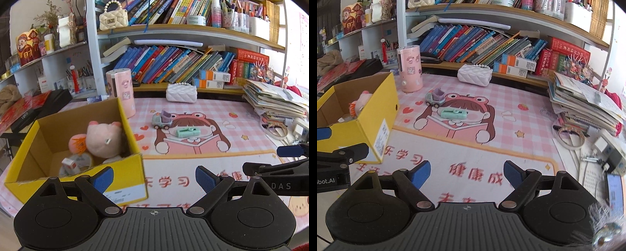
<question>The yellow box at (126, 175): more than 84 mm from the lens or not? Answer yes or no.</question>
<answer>Yes.</answer>
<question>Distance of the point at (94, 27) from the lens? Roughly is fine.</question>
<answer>454 mm.</answer>
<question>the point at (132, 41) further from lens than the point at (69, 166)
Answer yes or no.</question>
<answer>Yes.</answer>
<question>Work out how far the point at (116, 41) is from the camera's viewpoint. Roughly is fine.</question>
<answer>719 mm.</answer>
